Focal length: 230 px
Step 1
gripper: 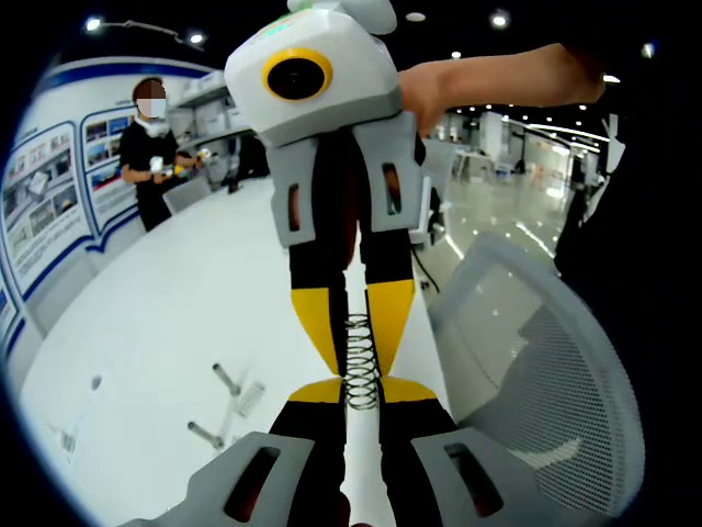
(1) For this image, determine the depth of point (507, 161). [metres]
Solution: About 4.51 meters.
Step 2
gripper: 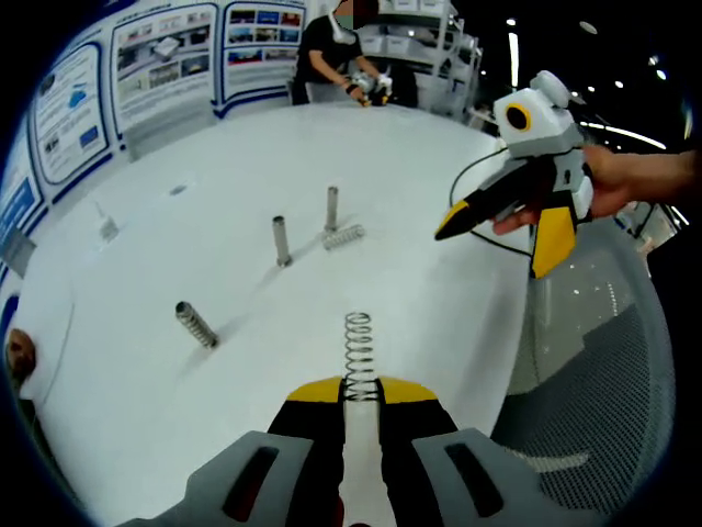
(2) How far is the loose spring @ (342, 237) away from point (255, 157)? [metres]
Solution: About 0.35 meters.
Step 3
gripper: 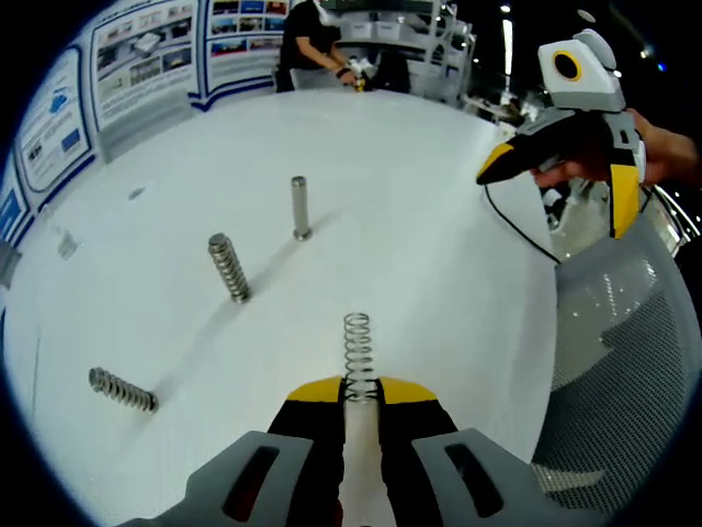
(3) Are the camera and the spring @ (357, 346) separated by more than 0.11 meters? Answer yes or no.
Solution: Yes.
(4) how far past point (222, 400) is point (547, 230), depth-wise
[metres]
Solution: About 0.17 meters.
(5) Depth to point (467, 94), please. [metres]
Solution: About 3.61 meters.
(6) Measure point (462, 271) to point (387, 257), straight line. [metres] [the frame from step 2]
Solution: About 0.09 meters.
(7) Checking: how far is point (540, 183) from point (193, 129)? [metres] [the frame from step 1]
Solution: About 6.33 meters.
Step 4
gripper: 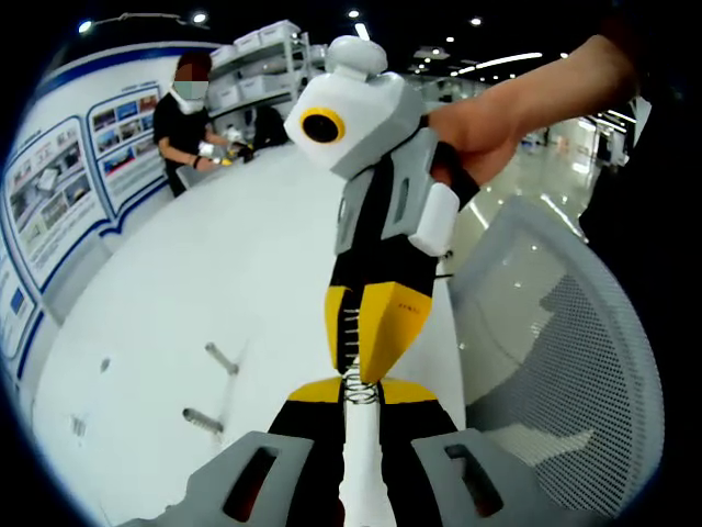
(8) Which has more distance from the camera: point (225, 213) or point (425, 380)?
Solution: Point (225, 213).
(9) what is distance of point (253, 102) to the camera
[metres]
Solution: About 1.66 meters.
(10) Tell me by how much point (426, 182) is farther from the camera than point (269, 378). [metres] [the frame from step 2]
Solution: About 0.26 meters.
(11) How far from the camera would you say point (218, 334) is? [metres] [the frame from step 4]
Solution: About 0.28 meters.
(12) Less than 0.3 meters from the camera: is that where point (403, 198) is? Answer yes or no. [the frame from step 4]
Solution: Yes.
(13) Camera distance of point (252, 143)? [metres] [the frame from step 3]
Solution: About 0.36 meters.
